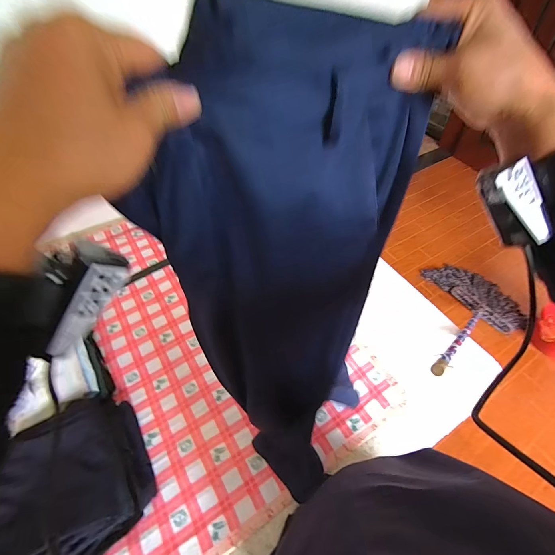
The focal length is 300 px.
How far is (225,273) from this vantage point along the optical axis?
290 mm

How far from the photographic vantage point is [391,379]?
0.842 metres

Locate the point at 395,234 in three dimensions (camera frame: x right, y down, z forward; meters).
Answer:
(0.735, -0.263, 1.833)

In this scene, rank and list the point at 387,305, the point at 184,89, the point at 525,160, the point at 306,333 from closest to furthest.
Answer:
the point at 184,89 → the point at 525,160 → the point at 306,333 → the point at 387,305

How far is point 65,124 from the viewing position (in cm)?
13.0

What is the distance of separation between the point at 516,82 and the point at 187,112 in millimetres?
230

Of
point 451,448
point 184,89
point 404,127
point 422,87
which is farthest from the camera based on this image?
point 451,448

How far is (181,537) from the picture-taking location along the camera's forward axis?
662 millimetres

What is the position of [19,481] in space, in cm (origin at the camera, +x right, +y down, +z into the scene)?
(-49.2, 39.1, 59.4)

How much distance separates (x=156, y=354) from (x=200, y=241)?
79.6 cm

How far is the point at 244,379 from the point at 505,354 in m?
1.519

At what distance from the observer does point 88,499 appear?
62.2cm

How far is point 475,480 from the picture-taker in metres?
0.223

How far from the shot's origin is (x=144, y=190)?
0.682ft

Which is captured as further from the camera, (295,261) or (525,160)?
(295,261)

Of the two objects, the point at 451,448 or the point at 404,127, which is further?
the point at 451,448

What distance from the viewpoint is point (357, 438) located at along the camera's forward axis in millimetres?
750

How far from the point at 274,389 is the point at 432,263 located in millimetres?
1636

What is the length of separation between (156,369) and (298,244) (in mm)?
798

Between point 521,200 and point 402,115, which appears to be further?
point 402,115

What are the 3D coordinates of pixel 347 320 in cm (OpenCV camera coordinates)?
(10.2, 6.2, 42.9)

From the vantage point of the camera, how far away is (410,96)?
251 millimetres

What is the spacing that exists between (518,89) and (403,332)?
0.827 metres
